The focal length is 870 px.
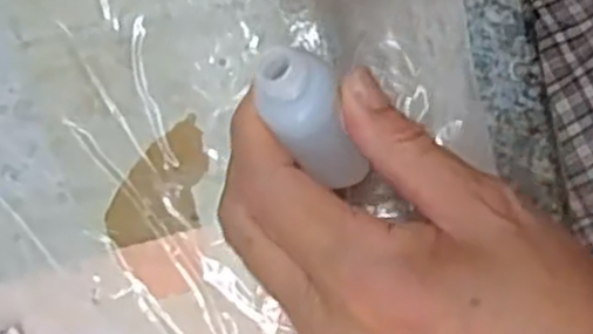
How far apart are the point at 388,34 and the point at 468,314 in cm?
12.5

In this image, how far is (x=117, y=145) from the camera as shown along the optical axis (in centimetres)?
32.5

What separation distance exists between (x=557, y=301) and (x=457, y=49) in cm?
11.2

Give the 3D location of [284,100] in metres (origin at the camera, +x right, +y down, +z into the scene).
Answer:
(-0.003, -0.018, 0.235)

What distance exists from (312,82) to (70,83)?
12.9 centimetres

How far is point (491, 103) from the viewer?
1.013 ft

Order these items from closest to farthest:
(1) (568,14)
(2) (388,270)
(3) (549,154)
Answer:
1. (2) (388,270)
2. (3) (549,154)
3. (1) (568,14)

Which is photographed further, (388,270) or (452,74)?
(452,74)

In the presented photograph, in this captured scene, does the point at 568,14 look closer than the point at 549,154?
No

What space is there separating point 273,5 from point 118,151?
7.7 cm

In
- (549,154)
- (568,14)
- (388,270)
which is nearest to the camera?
(388,270)

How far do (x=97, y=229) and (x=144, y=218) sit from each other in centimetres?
1.7

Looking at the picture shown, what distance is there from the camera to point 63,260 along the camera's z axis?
12.77 inches

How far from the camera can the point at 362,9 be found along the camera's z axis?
31.4cm

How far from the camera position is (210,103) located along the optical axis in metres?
0.321

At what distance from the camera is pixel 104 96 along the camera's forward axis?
327 millimetres

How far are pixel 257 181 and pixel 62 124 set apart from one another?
4.66 inches

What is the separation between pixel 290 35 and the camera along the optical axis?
31.6 cm

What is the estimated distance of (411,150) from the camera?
0.245 meters

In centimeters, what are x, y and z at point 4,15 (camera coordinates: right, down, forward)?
(-10.8, -5.7, 33.8)

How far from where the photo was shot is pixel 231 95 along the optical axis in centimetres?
32.0

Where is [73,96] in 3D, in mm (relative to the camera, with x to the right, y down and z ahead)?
(-81, -26, 330)

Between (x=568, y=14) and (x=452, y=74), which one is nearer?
(x=452, y=74)
